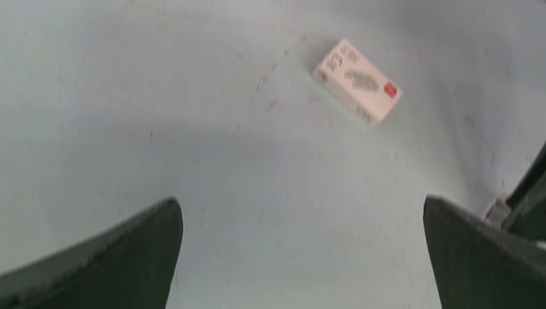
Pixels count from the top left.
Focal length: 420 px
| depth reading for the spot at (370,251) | 24.2 centimeters |
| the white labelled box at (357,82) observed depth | 26.5 centimeters |
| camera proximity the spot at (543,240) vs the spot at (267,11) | the spot at (543,240) |
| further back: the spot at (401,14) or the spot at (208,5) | the spot at (401,14) |
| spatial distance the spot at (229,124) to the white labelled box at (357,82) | 8.6 centimeters |
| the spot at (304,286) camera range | 22.6 centimeters |
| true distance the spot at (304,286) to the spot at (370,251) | 4.7 centimeters |
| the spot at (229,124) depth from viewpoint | 25.2 centimeters |
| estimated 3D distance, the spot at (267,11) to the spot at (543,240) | 22.8 centimeters |
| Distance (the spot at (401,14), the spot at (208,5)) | 15.1 centimeters |
